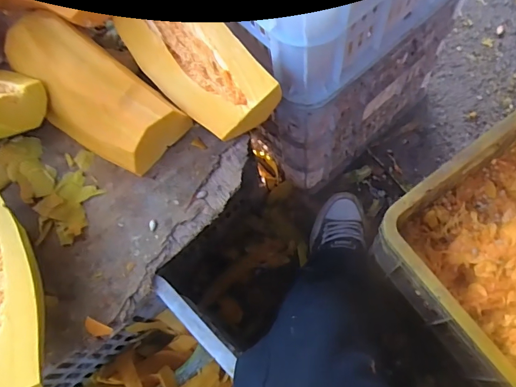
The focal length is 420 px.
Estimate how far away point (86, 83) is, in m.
0.427
